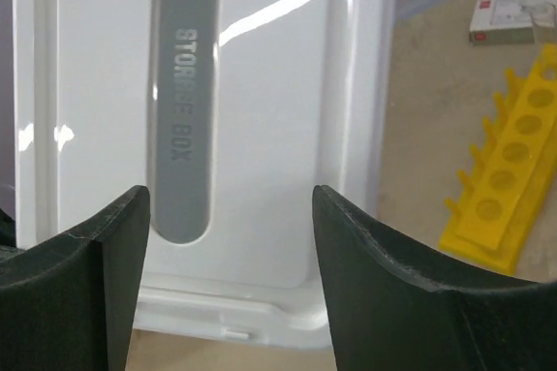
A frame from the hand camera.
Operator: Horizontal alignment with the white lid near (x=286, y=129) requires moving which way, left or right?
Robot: right
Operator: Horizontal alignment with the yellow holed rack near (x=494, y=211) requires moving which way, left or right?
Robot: right
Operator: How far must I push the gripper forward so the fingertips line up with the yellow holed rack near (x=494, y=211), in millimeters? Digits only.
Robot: 120
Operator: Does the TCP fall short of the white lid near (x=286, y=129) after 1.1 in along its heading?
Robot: Yes
